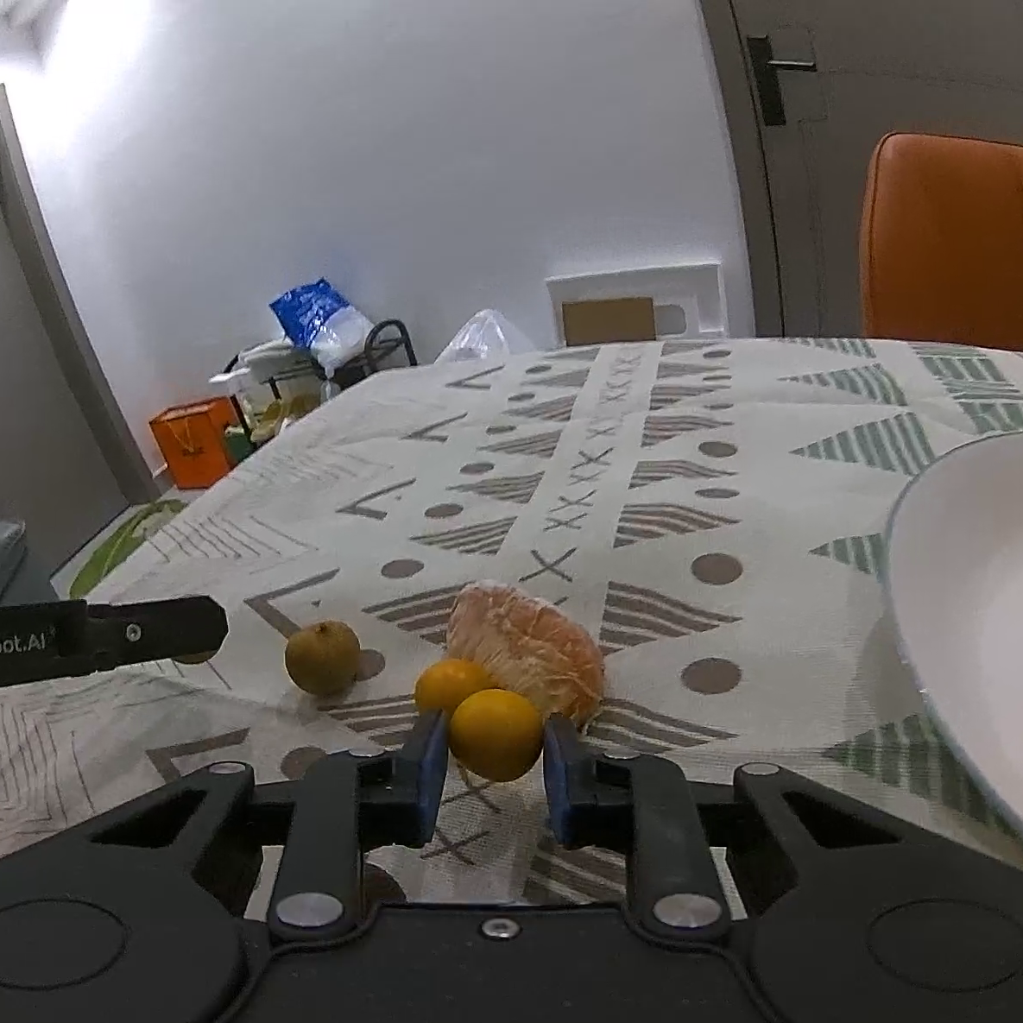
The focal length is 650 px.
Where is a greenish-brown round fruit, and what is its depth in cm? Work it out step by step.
Location: (323, 657)
Endpoints: (311, 625), (337, 696)
Size in pixels = √((337 - 311)² + (696 - 625)²) = 76 px
Physical size ≈ 2.7 cm
Depth = focal length · physical size / size in pixels = 650 · 2.7 / 76 = 23.1 cm
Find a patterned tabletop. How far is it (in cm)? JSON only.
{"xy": [655, 450], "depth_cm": 30.8}
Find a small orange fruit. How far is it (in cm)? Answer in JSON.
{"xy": [495, 732], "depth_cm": 12.8}
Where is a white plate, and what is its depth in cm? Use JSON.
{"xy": [1000, 605], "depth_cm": 16.7}
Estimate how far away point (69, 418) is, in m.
2.207
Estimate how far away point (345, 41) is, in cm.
130.2
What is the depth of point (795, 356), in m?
0.367
